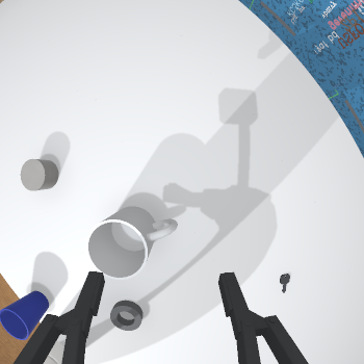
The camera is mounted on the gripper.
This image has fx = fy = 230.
For the fingers to line up with the key, the hand should shift 0.213 metres to the right.
In the gripper's camera frame, the direction toward the cup at (x=26, y=312) is down.
Relative to the end effector, the cylinder falls on the left.
The horizontal and vertical correction to target the roll of tape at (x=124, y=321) is 0.071 metres to the left and 0.260 metres down.
The along-axis distance from the fingertips to the cup at (x=26, y=312) works out to 0.083 metres.
In camera coordinates, the mug at (x=124, y=244) has a depth of 0.360 metres.
